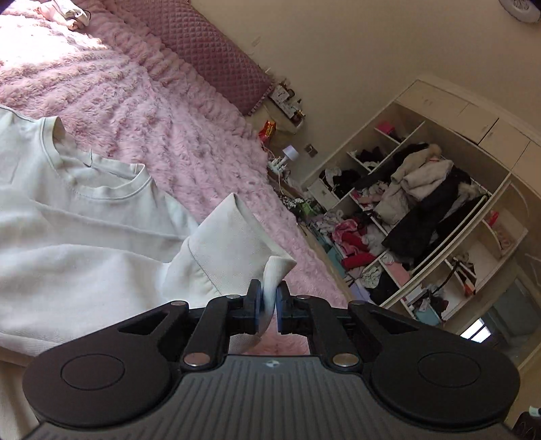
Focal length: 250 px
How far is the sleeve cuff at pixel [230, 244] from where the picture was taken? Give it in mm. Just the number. 160
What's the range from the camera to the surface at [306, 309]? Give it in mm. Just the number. 101
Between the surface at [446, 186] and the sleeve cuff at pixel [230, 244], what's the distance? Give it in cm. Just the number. 223.5
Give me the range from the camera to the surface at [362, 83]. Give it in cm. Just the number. 228.8
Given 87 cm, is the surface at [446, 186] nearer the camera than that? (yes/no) No.
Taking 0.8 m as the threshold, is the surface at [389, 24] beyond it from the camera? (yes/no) Yes.
